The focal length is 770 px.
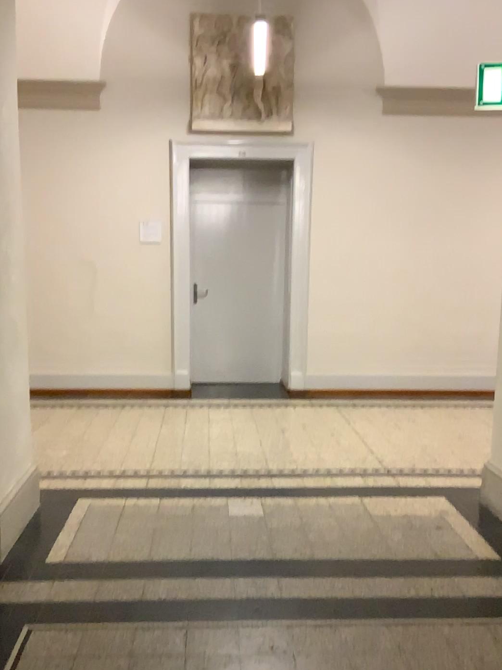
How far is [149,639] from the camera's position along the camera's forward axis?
2861 mm

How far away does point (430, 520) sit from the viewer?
4111 millimetres

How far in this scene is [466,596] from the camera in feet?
10.6

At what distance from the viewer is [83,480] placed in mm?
4725

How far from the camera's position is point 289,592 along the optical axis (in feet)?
10.6

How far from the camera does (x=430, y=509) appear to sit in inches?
169

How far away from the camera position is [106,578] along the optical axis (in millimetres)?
3365

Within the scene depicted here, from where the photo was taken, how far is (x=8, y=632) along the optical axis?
2898 millimetres

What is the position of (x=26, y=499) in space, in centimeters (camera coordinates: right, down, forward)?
(-126, 92, 426)

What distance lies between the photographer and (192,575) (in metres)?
3.41

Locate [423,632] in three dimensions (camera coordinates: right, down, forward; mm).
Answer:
(670, 1157, 2941)
